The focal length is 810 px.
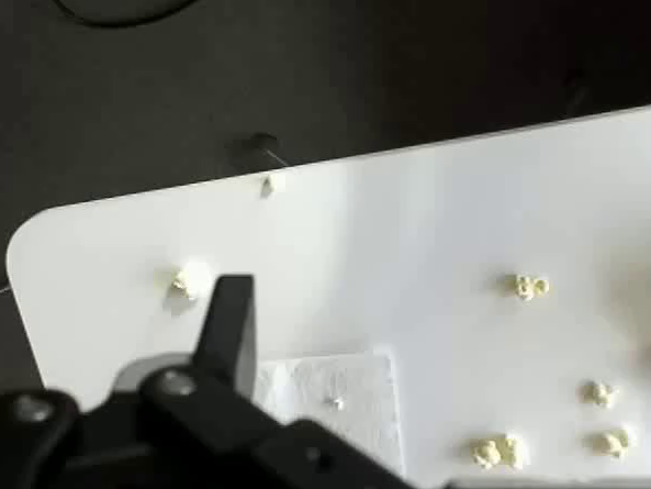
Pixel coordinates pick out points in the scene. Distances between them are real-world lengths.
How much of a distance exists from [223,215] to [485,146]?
0.192m

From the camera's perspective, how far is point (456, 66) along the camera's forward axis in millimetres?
1276

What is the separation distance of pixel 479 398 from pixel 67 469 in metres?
0.554

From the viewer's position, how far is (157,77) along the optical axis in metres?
1.293

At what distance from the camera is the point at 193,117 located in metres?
1.314

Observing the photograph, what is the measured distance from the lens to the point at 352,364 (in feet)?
2.024

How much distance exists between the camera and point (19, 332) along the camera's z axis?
1428 mm

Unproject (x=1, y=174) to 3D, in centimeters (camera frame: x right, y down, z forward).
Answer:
(-54.6, -11.9, 135.1)

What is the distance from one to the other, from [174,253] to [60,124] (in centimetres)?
82.7

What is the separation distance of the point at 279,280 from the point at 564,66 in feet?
2.782

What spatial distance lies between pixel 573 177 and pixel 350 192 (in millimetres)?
157

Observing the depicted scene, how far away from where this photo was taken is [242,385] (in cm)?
13.5

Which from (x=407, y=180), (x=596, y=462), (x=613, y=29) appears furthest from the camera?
(x=613, y=29)

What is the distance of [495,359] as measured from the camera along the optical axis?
616 mm

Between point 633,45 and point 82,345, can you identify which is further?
point 633,45

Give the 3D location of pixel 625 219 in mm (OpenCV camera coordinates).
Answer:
(214, -18, 576)

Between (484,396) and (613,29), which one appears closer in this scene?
(484,396)

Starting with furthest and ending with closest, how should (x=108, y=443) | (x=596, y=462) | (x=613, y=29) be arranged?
(x=613, y=29), (x=596, y=462), (x=108, y=443)

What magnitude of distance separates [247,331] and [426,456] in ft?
1.759

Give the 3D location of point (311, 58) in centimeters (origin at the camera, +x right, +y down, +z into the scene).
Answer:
(-2.3, -29.7, 127.9)

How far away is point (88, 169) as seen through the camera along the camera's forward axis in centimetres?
134.7

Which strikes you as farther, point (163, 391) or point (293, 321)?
point (293, 321)

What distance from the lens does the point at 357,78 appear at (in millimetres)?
1288
